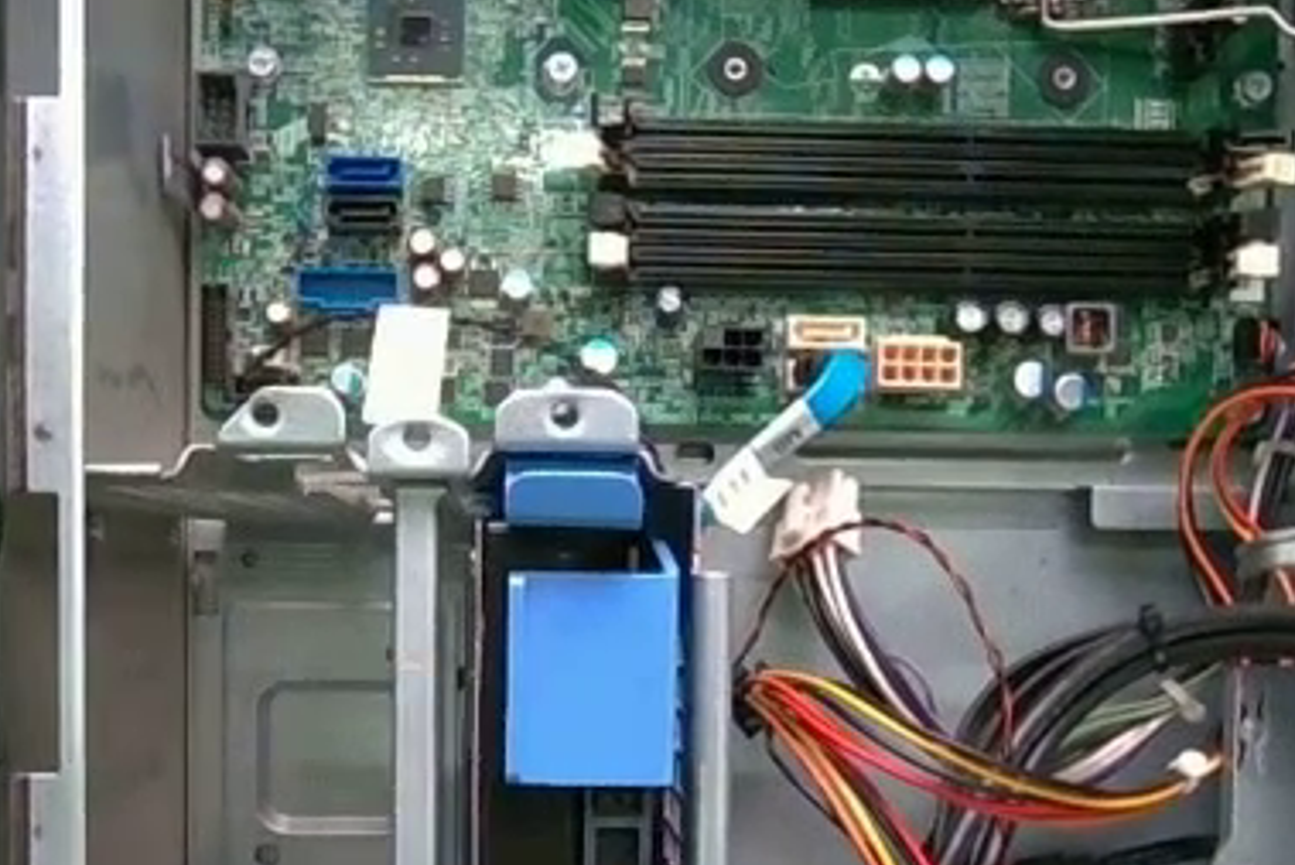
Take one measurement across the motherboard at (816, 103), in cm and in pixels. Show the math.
Real size ≈ 24.5 cm
Edges: (193, 99), (1279, 107)
Apparent size = sqrt((1279 - 193)^2 + (107 - 99)^2) = 1086 px
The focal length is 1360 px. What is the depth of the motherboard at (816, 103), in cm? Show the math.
Distance from the camera = focal length * real size / apparent size = 1360 * 24.5 / 1086 = 30.7 cm
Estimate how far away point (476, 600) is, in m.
0.17
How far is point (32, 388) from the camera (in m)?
0.15
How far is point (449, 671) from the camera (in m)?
0.17
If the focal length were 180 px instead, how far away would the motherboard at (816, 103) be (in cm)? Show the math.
Distance from the camera = focal length * real size / apparent size = 180 * 24.5 / 1086 = 4.1 cm
